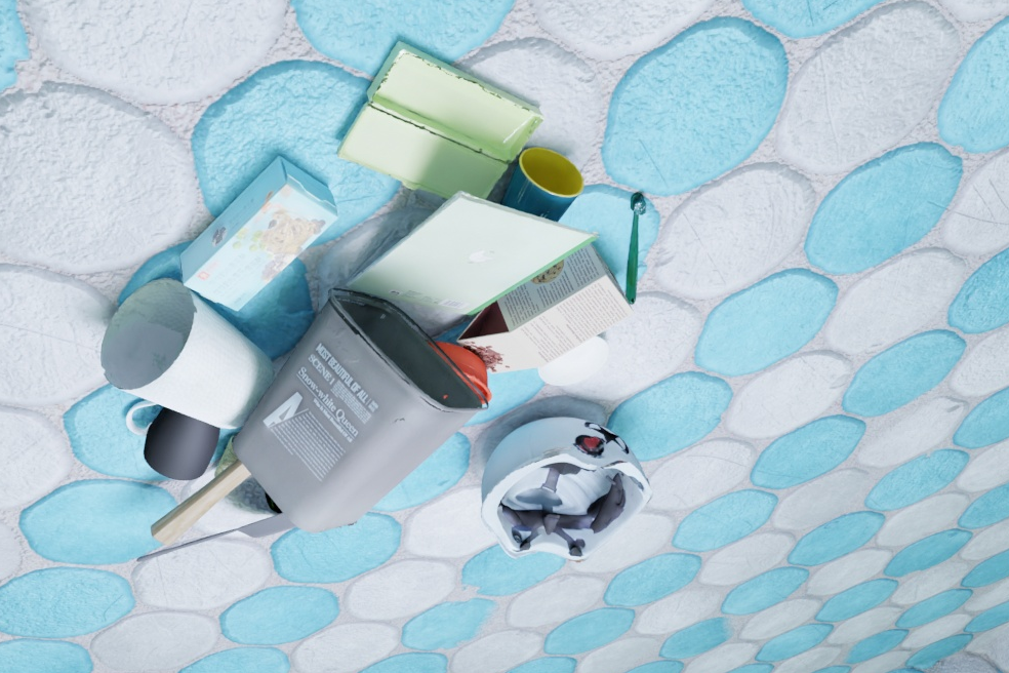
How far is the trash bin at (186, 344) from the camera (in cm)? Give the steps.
Edges: (115, 310), (250, 411)
Physical size parallel to the image plane ≈ 19.3 cm
Size in the image = √((250 − 115)² + (411 − 310)²) = 169 px
Focal length ≈ 940 px
Distance from the camera = focal length × physical size ÷ size in the image = 940 × 19.3 ÷ 169 = 107.3 cm
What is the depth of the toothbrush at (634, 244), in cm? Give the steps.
Edges: (639, 191), (632, 303)
Physical size parallel to the image plane ≈ 14.4 cm
Size in the image = √((639 − 632)² + (303 − 191)²) = 112 px
Distance from the camera = focal length × physical size ÷ size in the image = 940 × 14.4 ÷ 112 = 120.9 cm
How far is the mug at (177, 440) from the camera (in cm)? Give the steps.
Edges: (145, 432), (213, 458)
Physical size parallel to the image plane ≈ 9.2 cm
Size in the image = √((213 − 145)² + (458 − 432)²) = 73 px
Distance from the camera = focal length × physical size ÷ size in the image = 940 × 9.2 ÷ 73 = 118.5 cm
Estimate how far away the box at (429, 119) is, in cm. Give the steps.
Edges: (368, 88), (516, 157)
Physical size parallel to the image plane ≈ 17.0 cm
Size in the image = √((516 − 368)² + (157 − 88)²) = 163 px
Distance from the camera = focal length × physical size ÷ size in the image = 940 × 17.0 ÷ 163 = 98.0 cm
